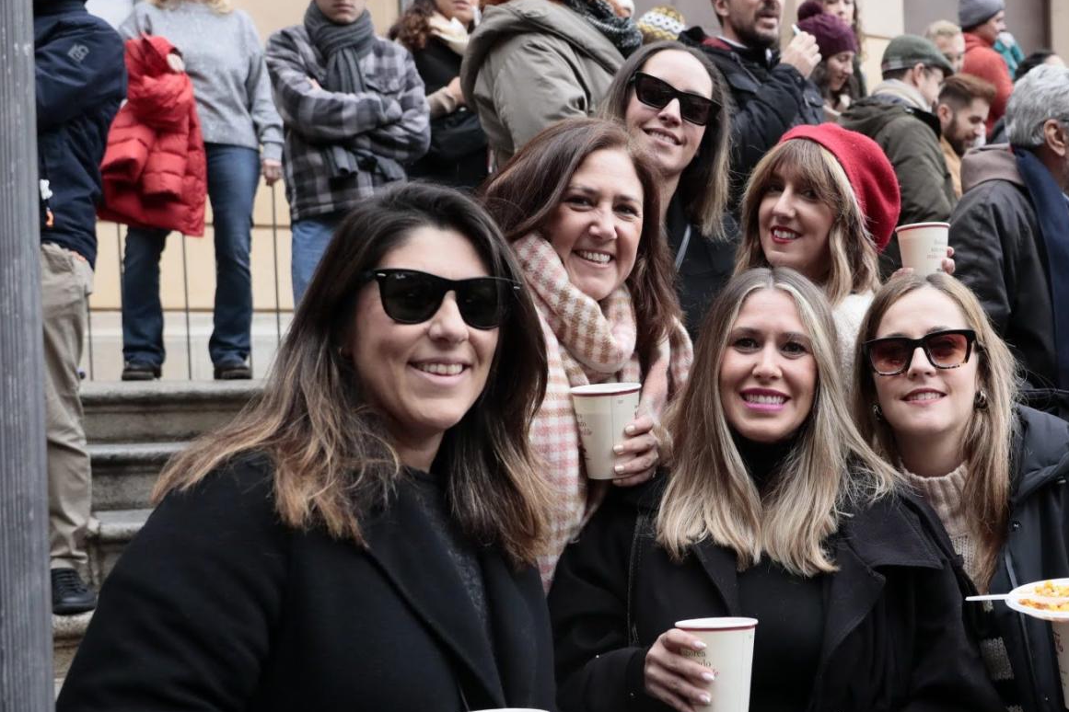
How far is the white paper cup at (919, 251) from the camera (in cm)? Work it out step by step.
Edge pixels: (898, 248), (950, 248)
Physical size ≈ 13.3 cm
Size in pixels = 950 - 898 = 52 px
Focal length ≈ 1510 px
Distance from the camera = focal length * physical size / size in pixels = 1510 * 13.3 / 52 = 386.2 cm
